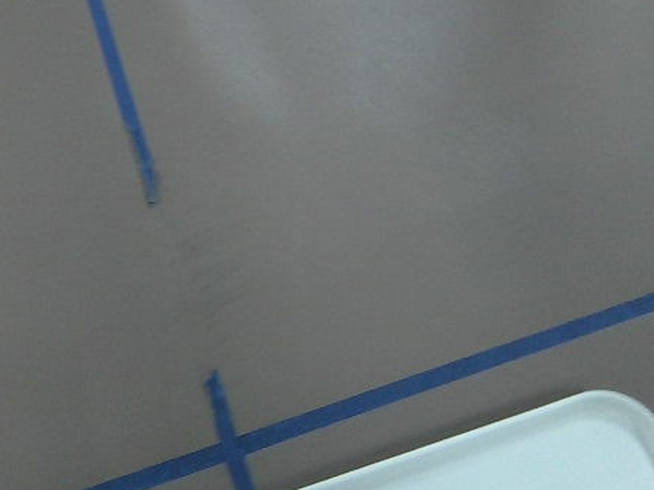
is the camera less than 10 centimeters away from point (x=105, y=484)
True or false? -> False.
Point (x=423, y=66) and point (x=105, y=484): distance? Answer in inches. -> 12.3 inches.
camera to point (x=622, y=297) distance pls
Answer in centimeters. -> 39.0 centimeters.
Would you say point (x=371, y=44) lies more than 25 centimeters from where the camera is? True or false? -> True.
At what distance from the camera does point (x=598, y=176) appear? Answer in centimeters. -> 42.1 centimeters.
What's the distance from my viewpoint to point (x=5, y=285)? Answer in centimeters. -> 36.9 centimeters.
